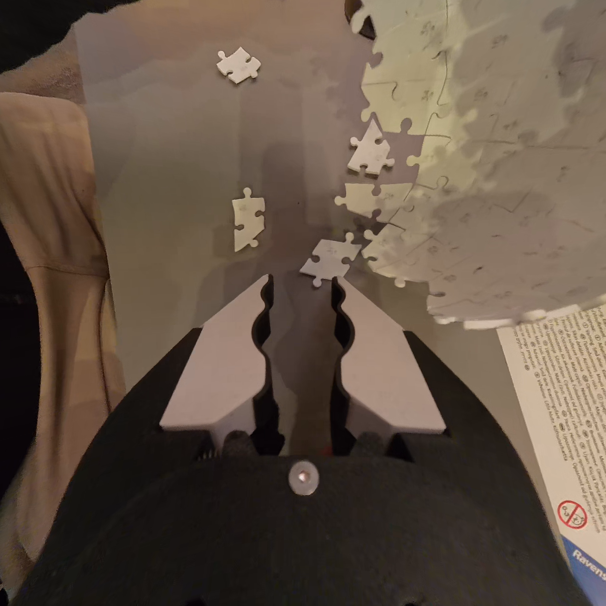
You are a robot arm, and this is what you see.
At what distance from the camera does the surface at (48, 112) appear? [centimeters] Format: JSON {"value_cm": 24.8}
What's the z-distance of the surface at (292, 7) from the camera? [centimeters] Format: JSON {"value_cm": 22.0}
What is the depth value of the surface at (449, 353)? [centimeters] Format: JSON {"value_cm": 14.6}
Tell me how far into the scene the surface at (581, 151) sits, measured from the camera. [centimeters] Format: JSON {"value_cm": 9.0}
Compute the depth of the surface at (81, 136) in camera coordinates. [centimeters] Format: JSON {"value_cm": 25.3}
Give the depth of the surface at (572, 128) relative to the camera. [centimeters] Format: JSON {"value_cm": 9.3}
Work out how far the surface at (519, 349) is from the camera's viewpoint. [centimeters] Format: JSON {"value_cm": 14.1}
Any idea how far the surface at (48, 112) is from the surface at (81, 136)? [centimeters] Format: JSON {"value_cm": 3.5}
